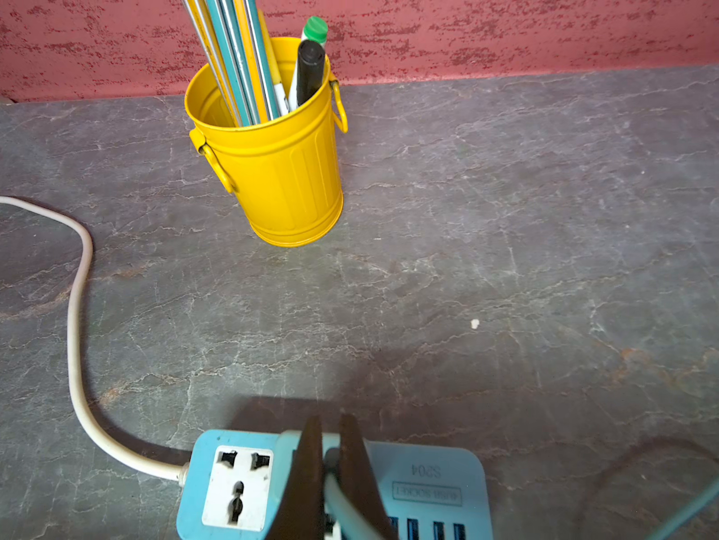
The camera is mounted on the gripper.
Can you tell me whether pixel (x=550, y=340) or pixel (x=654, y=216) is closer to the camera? Pixel (x=550, y=340)
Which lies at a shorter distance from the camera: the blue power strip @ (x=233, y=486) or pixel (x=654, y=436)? The blue power strip @ (x=233, y=486)
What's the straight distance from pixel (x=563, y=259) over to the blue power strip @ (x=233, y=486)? Around 10.6 inches
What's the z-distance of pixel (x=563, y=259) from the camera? Around 9.9 inches
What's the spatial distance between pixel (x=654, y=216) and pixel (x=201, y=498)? Around 14.6 inches
